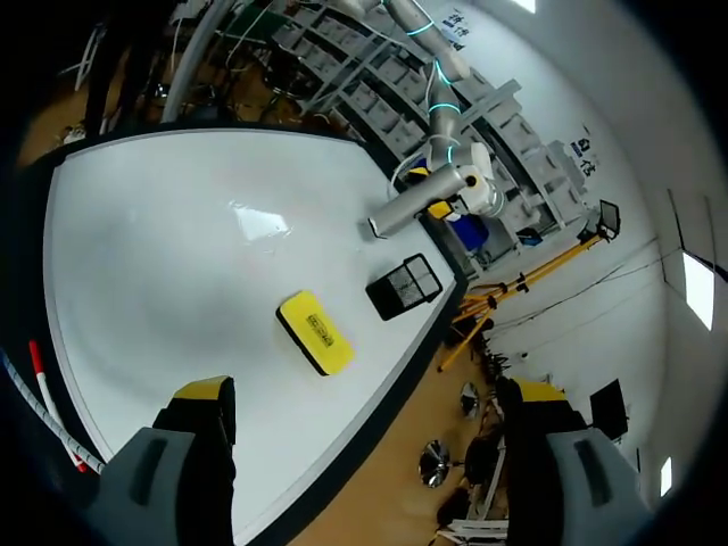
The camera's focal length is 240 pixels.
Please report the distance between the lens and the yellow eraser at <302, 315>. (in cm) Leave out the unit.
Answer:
28.9
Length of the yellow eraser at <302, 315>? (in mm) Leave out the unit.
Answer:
112
